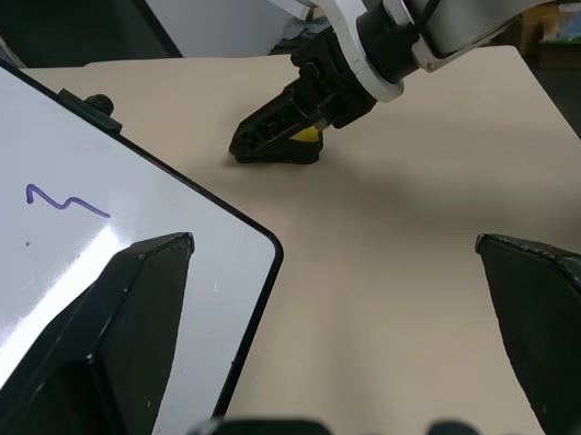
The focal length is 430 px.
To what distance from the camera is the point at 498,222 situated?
0.884 ft

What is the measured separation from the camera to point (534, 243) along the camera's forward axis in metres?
0.084

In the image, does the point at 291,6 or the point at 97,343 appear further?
the point at 291,6

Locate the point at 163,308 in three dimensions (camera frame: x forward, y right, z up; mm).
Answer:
(83, -24, -17)

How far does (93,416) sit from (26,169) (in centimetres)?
15.6

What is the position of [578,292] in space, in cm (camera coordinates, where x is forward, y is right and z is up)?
(6.7, 4.6, -1.2)

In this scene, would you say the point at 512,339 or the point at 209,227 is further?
the point at 209,227

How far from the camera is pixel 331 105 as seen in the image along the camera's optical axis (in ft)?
0.921

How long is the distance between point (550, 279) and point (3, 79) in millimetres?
234

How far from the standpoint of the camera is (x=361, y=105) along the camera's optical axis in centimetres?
27.7

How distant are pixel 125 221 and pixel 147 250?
124 mm

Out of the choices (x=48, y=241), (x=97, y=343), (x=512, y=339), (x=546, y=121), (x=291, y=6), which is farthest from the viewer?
(x=546, y=121)

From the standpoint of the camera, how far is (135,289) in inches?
2.73

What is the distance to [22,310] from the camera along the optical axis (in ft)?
0.498

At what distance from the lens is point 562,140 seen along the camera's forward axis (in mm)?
339

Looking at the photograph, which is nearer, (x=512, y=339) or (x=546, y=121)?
(x=512, y=339)

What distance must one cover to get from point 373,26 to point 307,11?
0.139 feet

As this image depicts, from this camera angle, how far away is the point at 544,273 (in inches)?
2.95

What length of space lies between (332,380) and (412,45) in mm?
188

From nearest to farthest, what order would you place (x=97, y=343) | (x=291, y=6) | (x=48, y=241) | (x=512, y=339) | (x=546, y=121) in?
(x=97, y=343) → (x=512, y=339) → (x=48, y=241) → (x=291, y=6) → (x=546, y=121)

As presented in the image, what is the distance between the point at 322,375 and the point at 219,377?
0.048m

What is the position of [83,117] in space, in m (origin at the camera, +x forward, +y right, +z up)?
(0.213, -0.102, 0.049)

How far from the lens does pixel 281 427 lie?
0.050 m
